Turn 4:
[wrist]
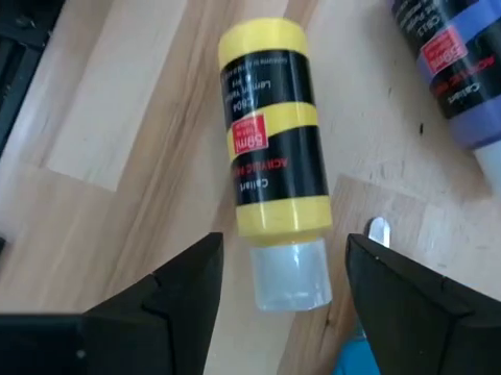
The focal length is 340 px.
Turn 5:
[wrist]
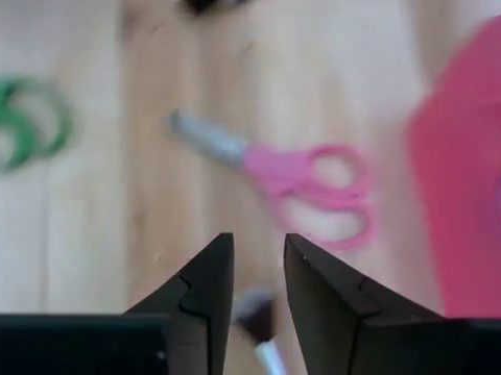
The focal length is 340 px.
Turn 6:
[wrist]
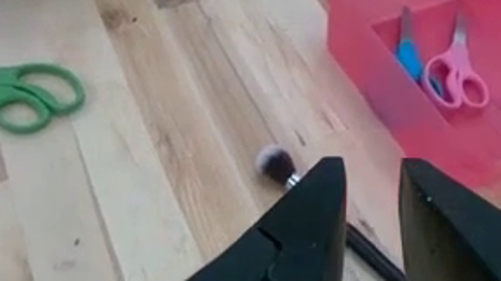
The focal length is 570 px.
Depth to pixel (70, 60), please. 42.7 centimeters
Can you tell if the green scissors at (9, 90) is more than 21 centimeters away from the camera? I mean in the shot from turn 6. yes
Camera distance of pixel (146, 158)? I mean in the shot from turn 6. 38.5 centimeters
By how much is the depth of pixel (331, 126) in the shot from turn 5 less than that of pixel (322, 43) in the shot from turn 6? 26.4 centimeters
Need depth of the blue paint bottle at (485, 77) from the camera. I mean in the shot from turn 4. 11.2 centimeters
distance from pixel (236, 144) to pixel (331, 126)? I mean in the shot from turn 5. 5.5 centimeters
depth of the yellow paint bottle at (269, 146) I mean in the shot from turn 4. 11.1 centimeters
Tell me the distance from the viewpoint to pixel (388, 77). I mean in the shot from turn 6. 38.1 centimeters
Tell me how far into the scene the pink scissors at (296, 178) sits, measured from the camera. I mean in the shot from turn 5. 18.2 centimeters
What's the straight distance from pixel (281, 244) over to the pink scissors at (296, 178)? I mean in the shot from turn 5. 3.6 centimeters
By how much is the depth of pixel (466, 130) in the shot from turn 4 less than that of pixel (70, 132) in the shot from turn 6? 26.9 centimeters
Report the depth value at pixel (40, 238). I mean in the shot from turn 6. 34.9 centimeters
